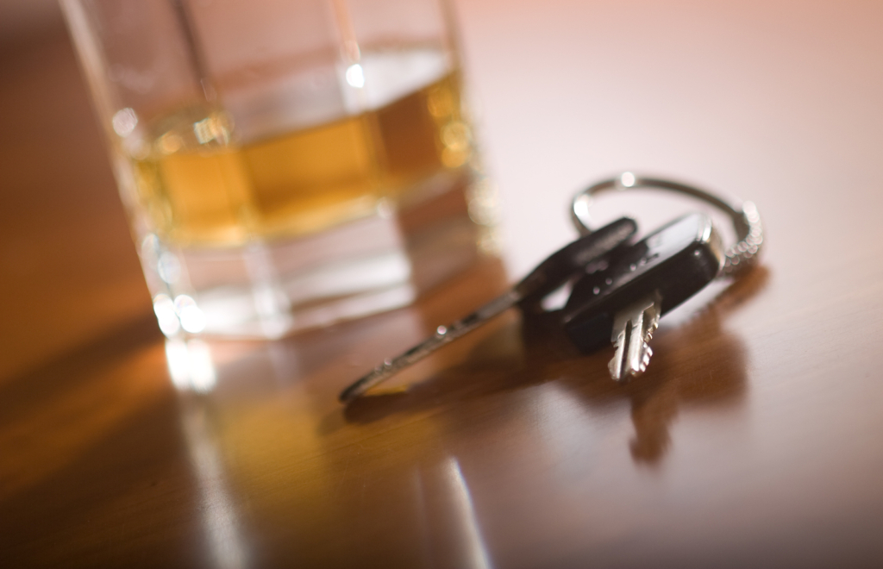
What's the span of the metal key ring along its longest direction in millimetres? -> 36mm
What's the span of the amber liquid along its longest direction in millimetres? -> 70mm
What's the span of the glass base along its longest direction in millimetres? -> 72mm
